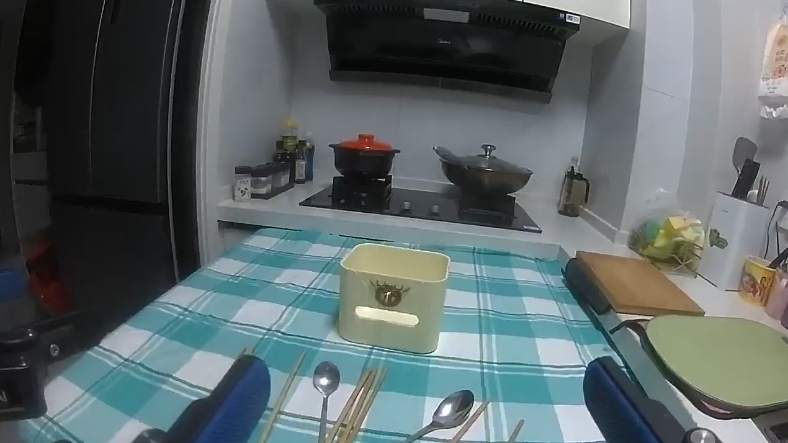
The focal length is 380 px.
- the cream utensil holder at pixel <391, 290> width (real): 6 inches
- lens-to-green cutting board at pixel <729, 373> distance: 16 inches
- the wooden cutting board at pixel <633, 284> depth (from camera): 28 inches
